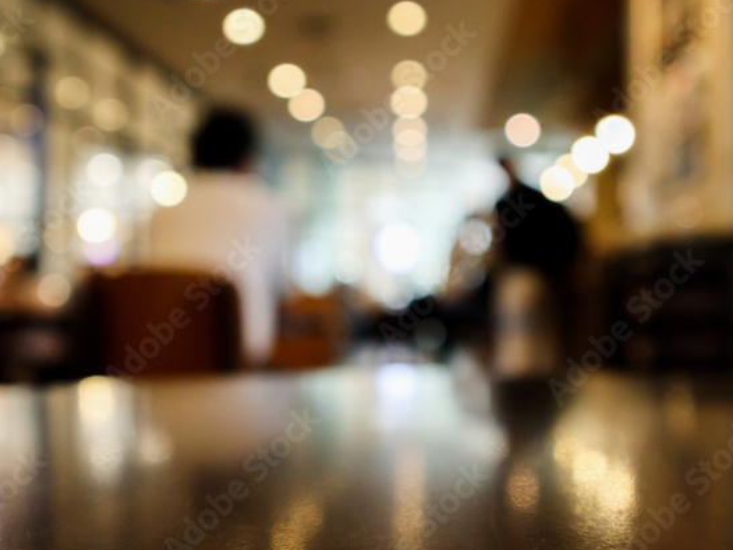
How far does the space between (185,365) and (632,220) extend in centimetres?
405

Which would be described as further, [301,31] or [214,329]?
[301,31]

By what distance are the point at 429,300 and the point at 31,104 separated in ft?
12.0

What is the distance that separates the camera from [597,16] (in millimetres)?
6500

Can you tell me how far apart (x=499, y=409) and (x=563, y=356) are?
4448mm

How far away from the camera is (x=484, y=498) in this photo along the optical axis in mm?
391

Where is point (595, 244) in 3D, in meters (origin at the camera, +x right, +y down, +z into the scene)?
(2.03, -0.26, 6.93)

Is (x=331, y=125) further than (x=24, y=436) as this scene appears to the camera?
Yes

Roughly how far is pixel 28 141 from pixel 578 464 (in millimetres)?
6508

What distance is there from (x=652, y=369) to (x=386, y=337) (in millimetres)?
3746

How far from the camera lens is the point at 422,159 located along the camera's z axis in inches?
559

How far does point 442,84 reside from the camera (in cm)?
997

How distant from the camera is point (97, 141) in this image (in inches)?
286

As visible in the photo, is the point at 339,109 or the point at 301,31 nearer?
the point at 301,31

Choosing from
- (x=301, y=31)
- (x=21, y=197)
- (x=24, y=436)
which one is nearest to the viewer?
(x=24, y=436)

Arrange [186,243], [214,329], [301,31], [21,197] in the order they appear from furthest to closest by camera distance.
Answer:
[301,31] > [21,197] > [186,243] > [214,329]

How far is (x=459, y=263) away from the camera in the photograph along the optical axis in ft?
19.9

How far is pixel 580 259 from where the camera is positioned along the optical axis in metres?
4.68

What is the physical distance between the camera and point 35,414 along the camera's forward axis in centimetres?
74

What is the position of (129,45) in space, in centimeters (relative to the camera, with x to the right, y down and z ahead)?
(-247, -237, 772)

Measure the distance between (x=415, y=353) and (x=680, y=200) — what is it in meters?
4.26

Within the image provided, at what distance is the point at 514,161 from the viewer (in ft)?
15.2

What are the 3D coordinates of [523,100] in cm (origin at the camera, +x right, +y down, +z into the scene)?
(199, -223, 994)
